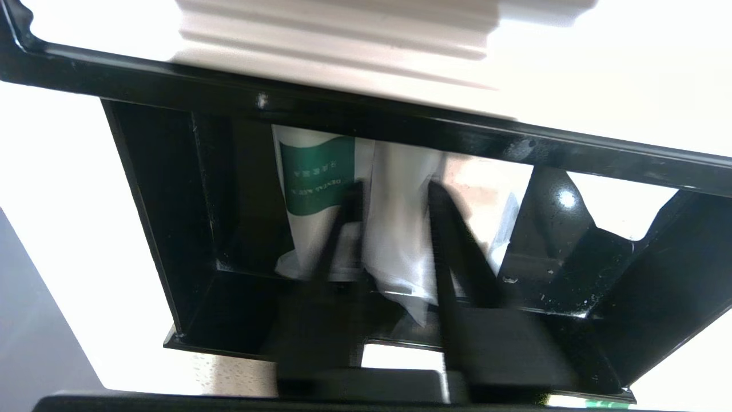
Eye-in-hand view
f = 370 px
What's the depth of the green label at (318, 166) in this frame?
5 in
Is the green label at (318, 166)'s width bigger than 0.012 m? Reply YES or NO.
YES
